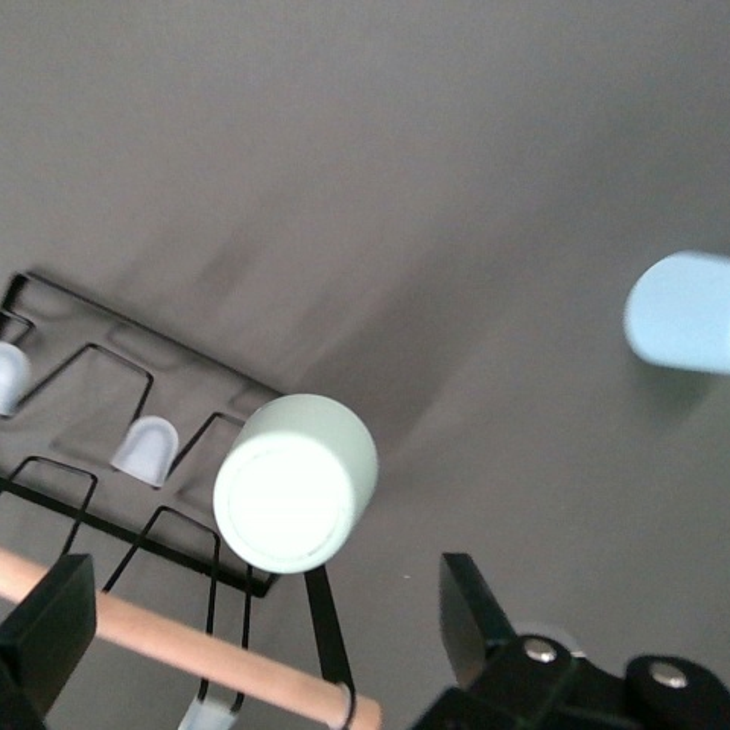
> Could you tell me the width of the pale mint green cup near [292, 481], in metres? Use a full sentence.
To fit around the pale mint green cup near [292, 481], the fingers should spread 0.058m.
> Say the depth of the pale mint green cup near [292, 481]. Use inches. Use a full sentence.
Looking through the camera, the pale mint green cup near [292, 481] is about 8.9in away.
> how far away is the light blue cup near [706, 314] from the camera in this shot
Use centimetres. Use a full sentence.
From the lens, the light blue cup near [706, 314] is about 33.8cm away.
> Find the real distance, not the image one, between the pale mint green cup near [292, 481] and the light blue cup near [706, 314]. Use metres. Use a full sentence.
A string stretched from the pale mint green cup near [292, 481] to the light blue cup near [706, 314] would measure 0.275m.
